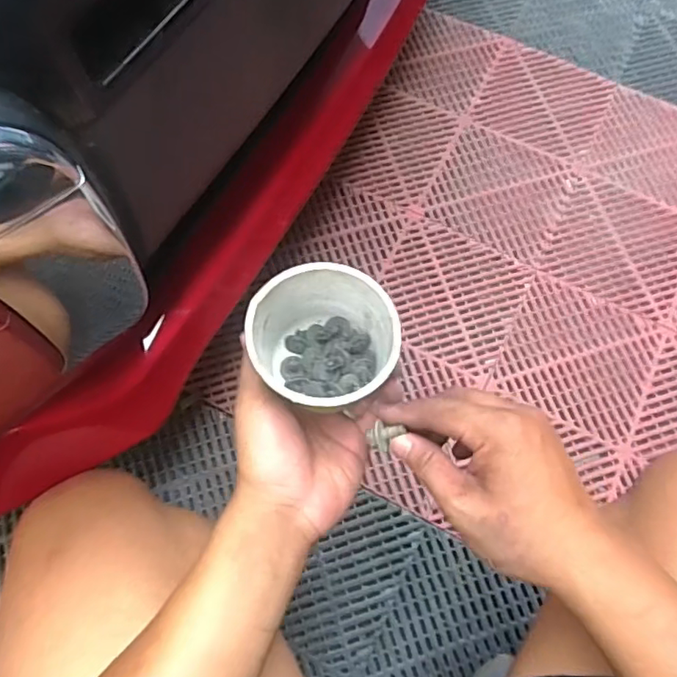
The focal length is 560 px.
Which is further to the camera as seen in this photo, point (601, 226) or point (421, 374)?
point (601, 226)

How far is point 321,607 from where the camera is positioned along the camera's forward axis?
0.679m

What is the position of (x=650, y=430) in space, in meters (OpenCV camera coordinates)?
(0.419, 0.124, 0.769)

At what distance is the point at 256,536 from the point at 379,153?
699 mm

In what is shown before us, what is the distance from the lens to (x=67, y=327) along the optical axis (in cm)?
44.7

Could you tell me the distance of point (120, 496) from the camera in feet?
1.512

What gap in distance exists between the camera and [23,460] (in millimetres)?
529

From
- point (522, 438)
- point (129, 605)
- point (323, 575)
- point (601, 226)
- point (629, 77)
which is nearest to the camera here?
point (522, 438)

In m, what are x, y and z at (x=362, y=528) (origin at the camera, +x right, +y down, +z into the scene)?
(0.030, 0.237, 0.708)

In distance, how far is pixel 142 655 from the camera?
320 millimetres

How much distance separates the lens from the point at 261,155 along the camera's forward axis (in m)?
0.555

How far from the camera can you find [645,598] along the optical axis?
295 millimetres

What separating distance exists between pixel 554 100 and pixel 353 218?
0.412m

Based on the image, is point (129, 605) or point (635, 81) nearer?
point (129, 605)

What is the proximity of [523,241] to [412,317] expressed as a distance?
211 millimetres

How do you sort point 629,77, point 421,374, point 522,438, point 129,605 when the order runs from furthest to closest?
point 629,77 > point 421,374 > point 129,605 > point 522,438

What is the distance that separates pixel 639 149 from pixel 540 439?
77.8 centimetres

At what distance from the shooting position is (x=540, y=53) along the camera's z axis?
98.3 cm

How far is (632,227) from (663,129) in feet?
0.644

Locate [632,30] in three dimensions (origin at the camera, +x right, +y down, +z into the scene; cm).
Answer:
(52.6, -55.1, 101.9)

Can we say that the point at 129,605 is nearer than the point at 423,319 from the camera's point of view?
Yes

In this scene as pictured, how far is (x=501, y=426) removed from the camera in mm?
321

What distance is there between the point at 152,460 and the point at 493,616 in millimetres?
468
